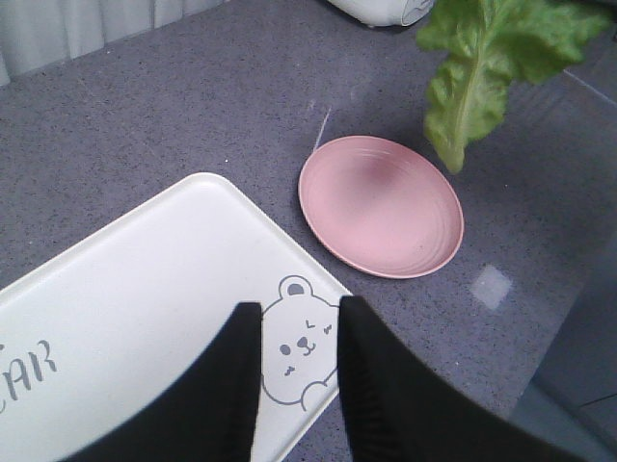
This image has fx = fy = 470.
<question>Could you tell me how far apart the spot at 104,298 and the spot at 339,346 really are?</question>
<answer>approx. 36.4 centimeters</answer>
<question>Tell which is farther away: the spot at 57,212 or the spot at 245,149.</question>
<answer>the spot at 245,149</answer>
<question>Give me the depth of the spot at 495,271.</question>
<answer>approx. 54.8 centimeters</answer>
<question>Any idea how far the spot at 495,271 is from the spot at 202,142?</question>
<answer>approx. 37.0 centimeters</answer>
